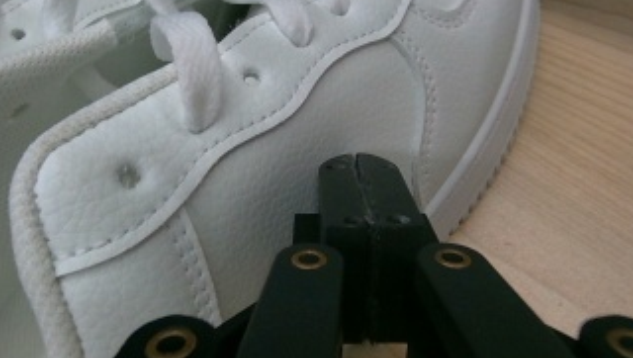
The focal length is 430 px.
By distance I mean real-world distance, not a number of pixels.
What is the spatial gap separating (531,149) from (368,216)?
0.097m

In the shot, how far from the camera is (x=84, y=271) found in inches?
3.08

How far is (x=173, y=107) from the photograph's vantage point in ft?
0.283

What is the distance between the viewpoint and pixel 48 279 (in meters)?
0.076

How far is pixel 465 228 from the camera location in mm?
143

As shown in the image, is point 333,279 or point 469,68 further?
point 469,68

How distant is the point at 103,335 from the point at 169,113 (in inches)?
1.71

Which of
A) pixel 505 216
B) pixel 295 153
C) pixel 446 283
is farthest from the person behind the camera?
pixel 505 216

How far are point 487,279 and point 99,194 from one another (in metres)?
0.069

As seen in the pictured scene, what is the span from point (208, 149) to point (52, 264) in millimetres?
34

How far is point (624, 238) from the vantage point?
13.0cm

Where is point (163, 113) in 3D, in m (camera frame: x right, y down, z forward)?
(-0.030, -0.013, 0.085)

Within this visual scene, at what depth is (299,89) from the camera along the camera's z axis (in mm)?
95

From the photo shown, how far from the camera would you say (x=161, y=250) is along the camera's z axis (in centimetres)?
8.3

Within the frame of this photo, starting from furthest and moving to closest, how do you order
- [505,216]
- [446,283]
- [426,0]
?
1. [505,216]
2. [426,0]
3. [446,283]

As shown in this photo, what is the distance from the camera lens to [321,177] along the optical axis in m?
0.095

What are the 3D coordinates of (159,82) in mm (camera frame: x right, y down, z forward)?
(-32, -20, 86)

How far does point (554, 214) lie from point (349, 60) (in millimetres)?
88

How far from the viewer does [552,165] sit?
14.5cm

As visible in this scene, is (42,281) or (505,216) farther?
(505,216)

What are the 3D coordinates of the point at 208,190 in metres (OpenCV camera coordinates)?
(-0.022, 0.002, 0.086)

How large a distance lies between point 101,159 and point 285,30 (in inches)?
1.87

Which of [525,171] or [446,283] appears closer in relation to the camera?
[446,283]
